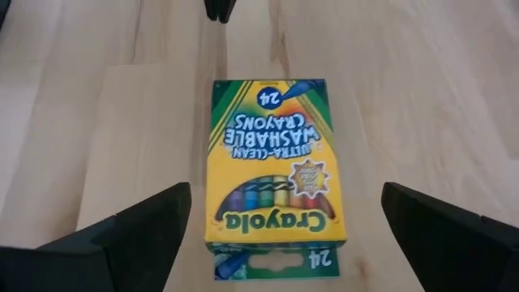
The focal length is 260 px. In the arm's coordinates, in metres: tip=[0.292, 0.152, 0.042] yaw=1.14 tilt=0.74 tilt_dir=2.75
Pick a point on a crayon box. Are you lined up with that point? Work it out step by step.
Crayon box: pixel (274, 203)
Spot straight below the gripper: (283, 203)
Error right in the image ≈ -0.004 m
Error up in the image ≈ 0.000 m
Image right, in the arm's axes = (cos(yaw), sin(yaw)) = (cos(1.14), sin(1.14)) = (0.418, 0.909)
Image up, in the arm's axes = (-sin(yaw), cos(yaw)) = (-0.909, 0.418)
Move = error right · image right + error up · image up = -0.004 · (0.418, 0.909) + 0.000 · (-0.909, 0.418) = (-0.002, -0.004) m
Goal = tip + move = (0.292, 0.152) + (-0.002, -0.004) = (0.290, 0.148) m
Distance to move = √((-0.002)² + (-0.004)²) = 0.004 m
Lined up (within 0.02 m)? 0.004 < 0.02, so yes
